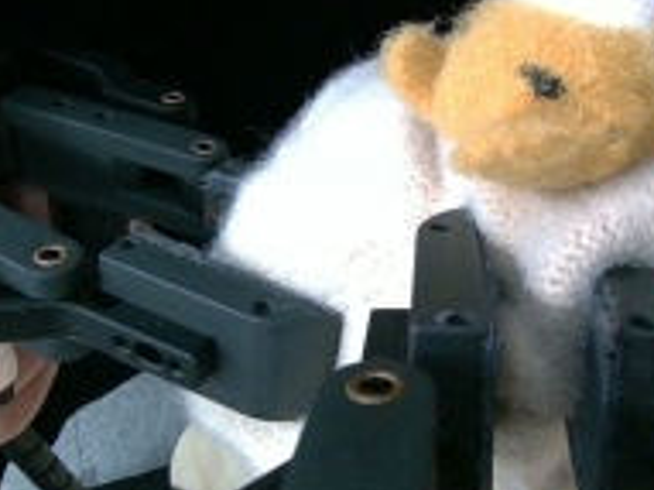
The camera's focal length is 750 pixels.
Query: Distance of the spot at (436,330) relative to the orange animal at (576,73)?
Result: Approximately 4 cm.
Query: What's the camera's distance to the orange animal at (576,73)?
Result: I'd say 9 cm.
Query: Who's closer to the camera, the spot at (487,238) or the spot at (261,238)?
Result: The spot at (487,238), it seems.
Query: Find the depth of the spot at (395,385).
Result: Its depth is about 7 cm.
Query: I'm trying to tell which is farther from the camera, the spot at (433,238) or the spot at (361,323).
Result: It's the spot at (361,323).
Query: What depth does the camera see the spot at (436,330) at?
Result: I'd say 7 cm.
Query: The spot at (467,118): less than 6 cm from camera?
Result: No.
